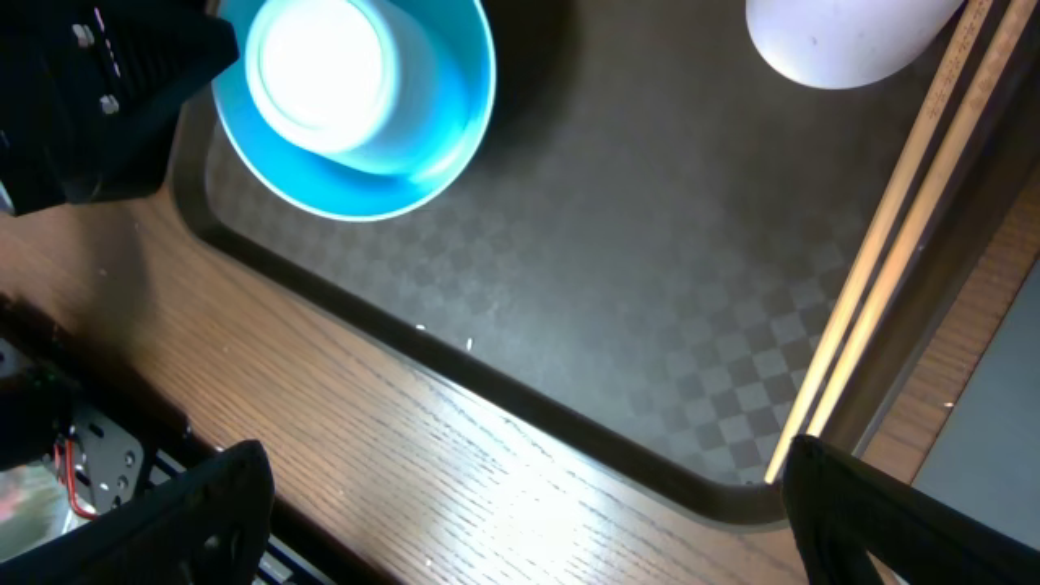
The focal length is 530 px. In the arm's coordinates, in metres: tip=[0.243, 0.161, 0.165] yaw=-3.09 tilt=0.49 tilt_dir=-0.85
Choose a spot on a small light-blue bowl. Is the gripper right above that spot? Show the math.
Small light-blue bowl: at (345, 194)
Where the gripper would land: (628, 345)
Offset right in the picture ≈ -0.127 m
Offset up in the picture ≈ 0.073 m
Picture right, in the arm's axes = (cos(yaw), sin(yaw)) = (cos(-3.09), sin(-3.09)) = (-0.999, -0.052)
Picture up, in the arm's axes = (-sin(yaw), cos(yaw)) = (0.052, -0.999)
Move = offset right * picture right + offset up * picture up = -0.127 * (-0.999, -0.052) + 0.073 * (0.052, -0.999) = (0.131, -0.066) m
New position = tip + move = (0.243, 0.161) + (0.131, -0.066) = (0.374, 0.095) m
Length of the move = sqrt(0.131^2 + (-0.066)^2) = 0.147 m
Lined up (within 0.02 m)? 0.147 >= 0.02, so no
